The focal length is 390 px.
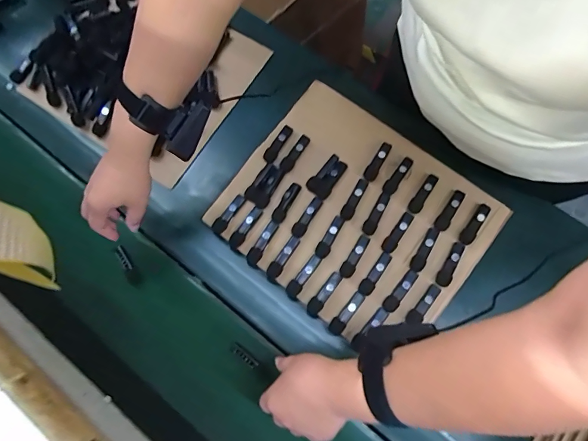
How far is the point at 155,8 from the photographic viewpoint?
1.221 ft

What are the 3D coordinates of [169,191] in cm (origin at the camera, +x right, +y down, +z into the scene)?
(-19.6, -4.6, 62.2)

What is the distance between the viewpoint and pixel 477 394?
255 mm

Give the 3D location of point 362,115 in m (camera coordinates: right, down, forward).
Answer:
(0.106, -0.162, 0.609)

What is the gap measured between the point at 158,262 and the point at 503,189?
53.5 centimetres

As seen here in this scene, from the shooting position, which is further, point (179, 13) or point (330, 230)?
point (330, 230)

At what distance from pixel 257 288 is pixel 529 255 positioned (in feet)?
1.280

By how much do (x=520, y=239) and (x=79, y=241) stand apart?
0.716 metres

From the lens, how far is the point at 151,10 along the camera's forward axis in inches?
14.82

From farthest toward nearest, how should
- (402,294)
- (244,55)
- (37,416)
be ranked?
(244,55) → (402,294) → (37,416)

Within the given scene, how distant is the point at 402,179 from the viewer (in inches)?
22.59

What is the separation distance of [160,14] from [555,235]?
569mm

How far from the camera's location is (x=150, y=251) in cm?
60.5

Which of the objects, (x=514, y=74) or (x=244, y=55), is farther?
(x=244, y=55)

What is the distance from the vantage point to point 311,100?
24.43 inches

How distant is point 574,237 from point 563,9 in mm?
424

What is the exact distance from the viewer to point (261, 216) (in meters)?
0.574

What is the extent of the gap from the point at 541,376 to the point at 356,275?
31.2 centimetres

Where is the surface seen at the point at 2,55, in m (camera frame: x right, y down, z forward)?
(-0.546, -0.310, 0.739)

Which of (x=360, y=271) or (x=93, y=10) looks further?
(x=93, y=10)

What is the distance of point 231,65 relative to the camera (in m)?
0.662

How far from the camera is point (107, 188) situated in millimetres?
468

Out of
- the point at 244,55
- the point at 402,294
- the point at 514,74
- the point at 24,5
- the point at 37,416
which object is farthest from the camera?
the point at 24,5
